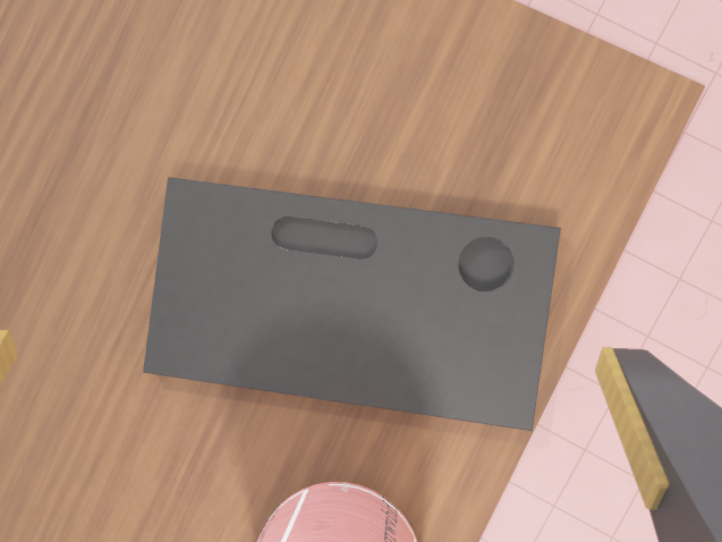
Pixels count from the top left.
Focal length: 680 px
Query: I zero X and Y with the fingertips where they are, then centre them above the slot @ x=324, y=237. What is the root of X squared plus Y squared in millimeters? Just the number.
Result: 28
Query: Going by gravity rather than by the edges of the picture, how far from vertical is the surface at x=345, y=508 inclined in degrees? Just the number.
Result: 0
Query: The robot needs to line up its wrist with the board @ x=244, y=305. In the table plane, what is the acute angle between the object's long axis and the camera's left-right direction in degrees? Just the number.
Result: 8
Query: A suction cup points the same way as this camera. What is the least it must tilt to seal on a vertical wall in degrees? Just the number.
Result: 86
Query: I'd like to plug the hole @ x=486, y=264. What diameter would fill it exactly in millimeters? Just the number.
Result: 21
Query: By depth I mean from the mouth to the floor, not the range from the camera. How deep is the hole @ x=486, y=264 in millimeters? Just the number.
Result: 7
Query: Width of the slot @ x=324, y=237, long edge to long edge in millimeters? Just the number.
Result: 13
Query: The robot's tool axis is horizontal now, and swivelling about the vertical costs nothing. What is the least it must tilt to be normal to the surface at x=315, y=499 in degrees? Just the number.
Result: 0
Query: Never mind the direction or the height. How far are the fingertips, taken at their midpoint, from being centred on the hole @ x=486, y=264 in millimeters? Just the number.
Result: 47
